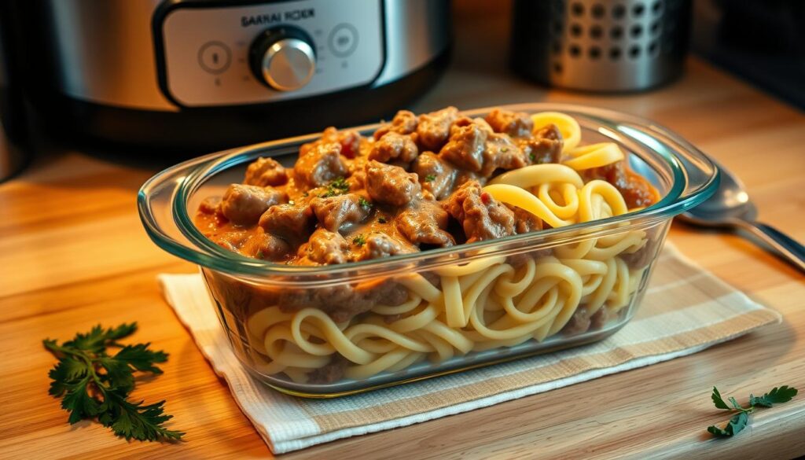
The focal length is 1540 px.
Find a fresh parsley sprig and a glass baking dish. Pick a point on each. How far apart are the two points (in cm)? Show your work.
Fresh parsley sprig: at (108, 383), depth ≈ 73.3 cm
Glass baking dish: at (428, 281), depth ≈ 68.7 cm
Difference in the image plane ≈ 15.9 cm
Depth difference = 73.3 − 68.7 = 4.6 cm
Total distance = √(difference in the image plane² + depth difference²) = √(15.9² + 4.6²) = 16.6 cm
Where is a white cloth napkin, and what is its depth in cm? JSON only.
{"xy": [641, 341], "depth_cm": 75.6}
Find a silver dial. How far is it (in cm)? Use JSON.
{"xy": [288, 64], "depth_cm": 88.3}
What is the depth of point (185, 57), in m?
0.884
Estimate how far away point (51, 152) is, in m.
0.996
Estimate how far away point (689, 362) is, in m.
0.744
